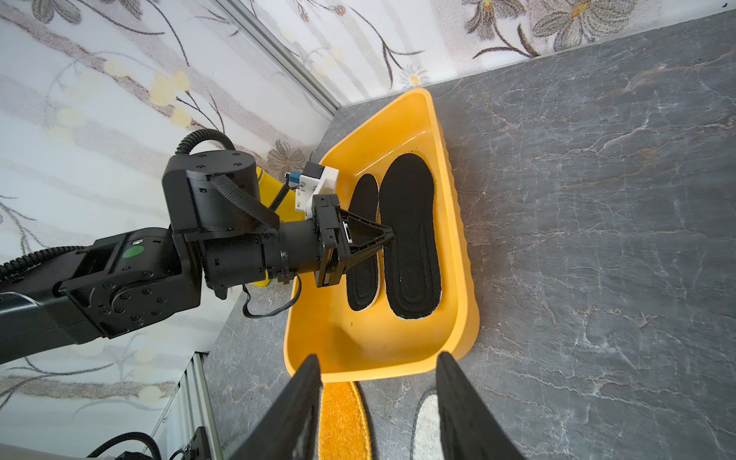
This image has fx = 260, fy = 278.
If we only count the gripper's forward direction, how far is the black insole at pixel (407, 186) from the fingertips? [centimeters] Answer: Approximately 30.7 cm
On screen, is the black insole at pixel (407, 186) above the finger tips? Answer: Yes
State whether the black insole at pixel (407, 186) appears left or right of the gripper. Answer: Right
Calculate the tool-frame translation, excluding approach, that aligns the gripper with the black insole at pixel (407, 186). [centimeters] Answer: 4.8 cm to the right; 3.8 cm down
